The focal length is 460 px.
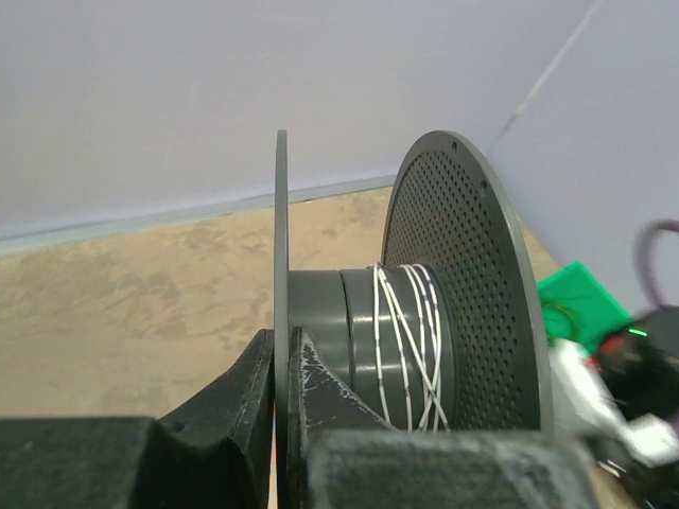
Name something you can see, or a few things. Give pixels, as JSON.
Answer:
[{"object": "cables", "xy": [405, 339]}]

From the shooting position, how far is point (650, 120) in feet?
2.370

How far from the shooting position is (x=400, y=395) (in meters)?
0.150

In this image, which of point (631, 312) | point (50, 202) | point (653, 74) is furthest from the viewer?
point (631, 312)

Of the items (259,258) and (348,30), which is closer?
(348,30)

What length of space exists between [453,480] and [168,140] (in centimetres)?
62.3

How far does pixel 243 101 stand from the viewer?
59.2 centimetres

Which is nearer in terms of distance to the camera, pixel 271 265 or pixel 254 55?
pixel 254 55

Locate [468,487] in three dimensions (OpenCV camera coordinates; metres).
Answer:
(0.009, 0.016, 0.031)

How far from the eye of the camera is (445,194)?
6.61 inches

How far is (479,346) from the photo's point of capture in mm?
142

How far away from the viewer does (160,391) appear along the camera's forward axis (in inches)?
20.30

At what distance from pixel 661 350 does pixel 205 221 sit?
572mm

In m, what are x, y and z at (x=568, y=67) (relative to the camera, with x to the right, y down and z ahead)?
(0.395, -0.325, 0.814)

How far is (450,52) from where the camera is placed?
0.694 meters

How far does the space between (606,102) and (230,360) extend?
0.720 m

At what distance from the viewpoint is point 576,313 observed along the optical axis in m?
0.770

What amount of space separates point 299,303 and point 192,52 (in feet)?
1.475
